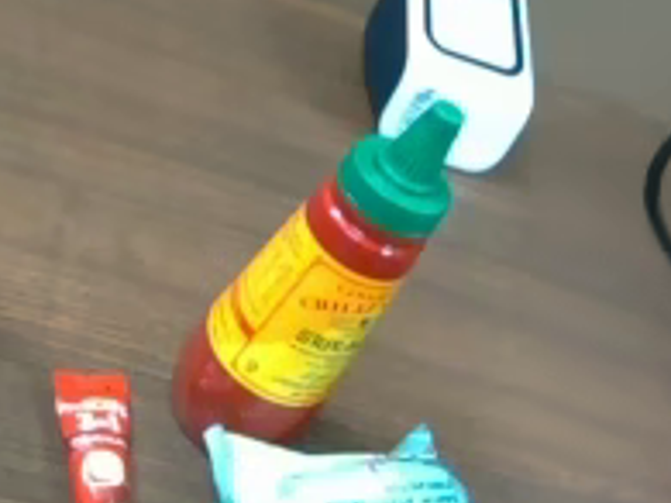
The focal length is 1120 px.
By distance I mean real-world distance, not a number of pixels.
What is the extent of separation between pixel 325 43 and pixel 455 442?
31.7 centimetres

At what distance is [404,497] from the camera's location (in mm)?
471

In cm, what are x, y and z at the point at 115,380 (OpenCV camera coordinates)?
(-9.4, 5.5, 47.0)

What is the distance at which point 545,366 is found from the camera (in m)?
0.65

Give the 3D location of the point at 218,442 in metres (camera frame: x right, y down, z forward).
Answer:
(-0.049, 0.077, 0.456)

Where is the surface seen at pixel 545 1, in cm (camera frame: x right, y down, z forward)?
(14.5, -18.0, 84.5)

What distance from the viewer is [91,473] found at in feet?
1.41

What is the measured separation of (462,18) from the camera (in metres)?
0.72

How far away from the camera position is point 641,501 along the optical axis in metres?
0.61

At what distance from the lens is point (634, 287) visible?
2.452 ft

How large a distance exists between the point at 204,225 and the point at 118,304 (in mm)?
86

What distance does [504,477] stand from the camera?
568 mm

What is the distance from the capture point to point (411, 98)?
699 mm

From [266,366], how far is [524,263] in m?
0.29

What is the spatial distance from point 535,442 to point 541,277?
137 millimetres

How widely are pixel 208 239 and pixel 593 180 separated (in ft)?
1.11

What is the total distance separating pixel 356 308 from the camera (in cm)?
43.5
